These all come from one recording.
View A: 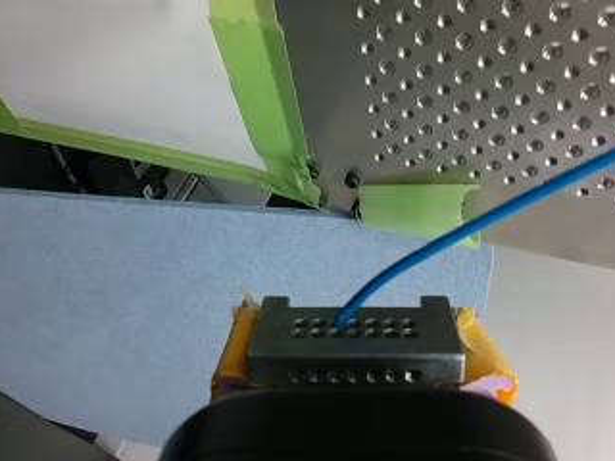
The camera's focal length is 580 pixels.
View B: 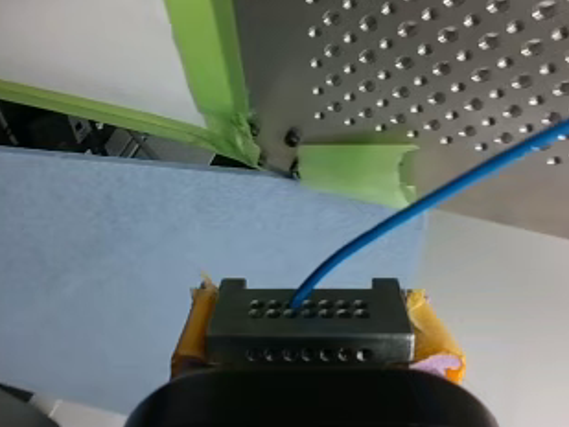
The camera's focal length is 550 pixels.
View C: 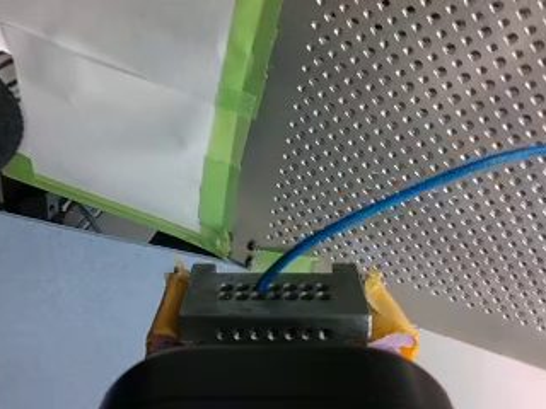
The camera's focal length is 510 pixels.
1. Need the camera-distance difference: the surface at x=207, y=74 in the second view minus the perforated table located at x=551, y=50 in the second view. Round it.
approximately 4 in
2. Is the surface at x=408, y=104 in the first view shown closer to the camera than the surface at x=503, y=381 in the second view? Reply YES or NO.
YES
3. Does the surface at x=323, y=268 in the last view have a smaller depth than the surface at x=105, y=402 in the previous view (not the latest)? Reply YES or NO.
YES
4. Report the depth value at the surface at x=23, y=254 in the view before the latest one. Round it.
approximately 22 in
